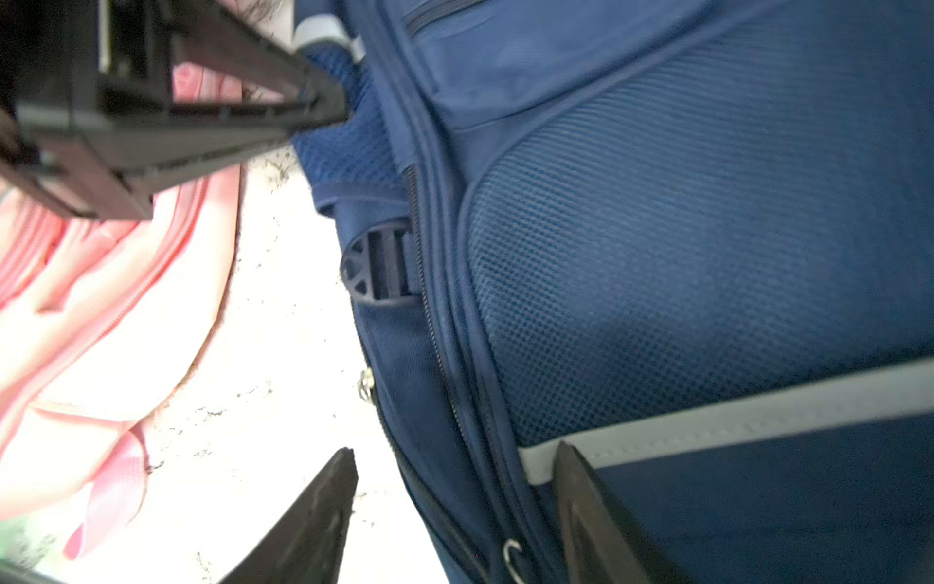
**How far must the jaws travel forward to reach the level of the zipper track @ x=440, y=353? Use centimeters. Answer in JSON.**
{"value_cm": 3.6}

